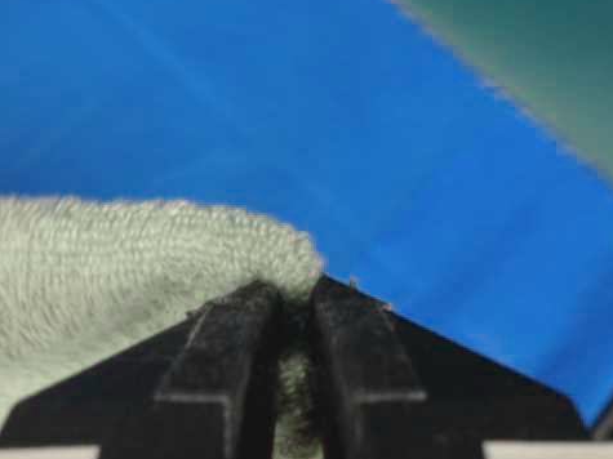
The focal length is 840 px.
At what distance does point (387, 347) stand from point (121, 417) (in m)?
0.036

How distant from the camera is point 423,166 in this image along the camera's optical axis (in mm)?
540

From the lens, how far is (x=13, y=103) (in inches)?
19.77

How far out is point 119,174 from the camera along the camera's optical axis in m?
0.500

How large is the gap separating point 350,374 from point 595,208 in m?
0.493

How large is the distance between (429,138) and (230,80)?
133 mm

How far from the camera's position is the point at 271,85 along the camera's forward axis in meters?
0.540

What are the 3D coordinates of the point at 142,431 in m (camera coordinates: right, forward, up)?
(-0.016, 0.081, -0.020)

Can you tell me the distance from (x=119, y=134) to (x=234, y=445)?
441 mm

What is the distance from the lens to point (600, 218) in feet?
1.808

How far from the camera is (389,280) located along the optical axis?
1.669ft

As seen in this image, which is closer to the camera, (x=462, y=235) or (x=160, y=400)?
(x=160, y=400)

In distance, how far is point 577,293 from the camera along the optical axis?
0.529 metres

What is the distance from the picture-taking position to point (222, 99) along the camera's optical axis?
531 mm

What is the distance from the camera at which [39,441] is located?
0.080 m

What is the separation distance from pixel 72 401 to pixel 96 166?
0.427 m

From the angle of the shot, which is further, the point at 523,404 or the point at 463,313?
the point at 463,313

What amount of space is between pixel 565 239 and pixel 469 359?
1.520 feet

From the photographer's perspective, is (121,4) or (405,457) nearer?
(405,457)

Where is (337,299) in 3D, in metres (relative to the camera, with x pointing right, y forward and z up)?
(0.005, 0.133, -0.011)

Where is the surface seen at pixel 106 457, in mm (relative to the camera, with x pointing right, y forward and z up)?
(-19, 78, -21)
